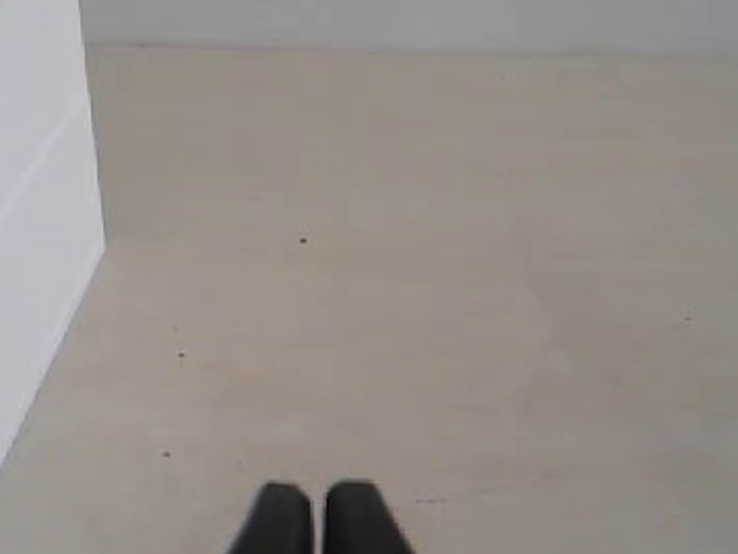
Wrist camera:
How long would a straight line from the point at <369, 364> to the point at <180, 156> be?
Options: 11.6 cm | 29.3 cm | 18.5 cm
18.5 cm

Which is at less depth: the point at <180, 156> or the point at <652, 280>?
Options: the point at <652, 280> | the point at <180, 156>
the point at <652, 280>

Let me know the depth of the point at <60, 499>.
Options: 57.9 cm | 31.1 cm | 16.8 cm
31.1 cm

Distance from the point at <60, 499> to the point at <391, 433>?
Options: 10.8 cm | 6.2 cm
10.8 cm

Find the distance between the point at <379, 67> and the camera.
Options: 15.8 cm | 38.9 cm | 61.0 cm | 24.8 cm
61.0 cm

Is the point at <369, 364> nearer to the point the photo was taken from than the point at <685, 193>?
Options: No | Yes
Yes

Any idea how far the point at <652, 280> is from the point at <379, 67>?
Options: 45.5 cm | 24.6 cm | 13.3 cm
24.6 cm

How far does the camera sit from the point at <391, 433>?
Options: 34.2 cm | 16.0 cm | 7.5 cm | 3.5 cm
34.2 cm

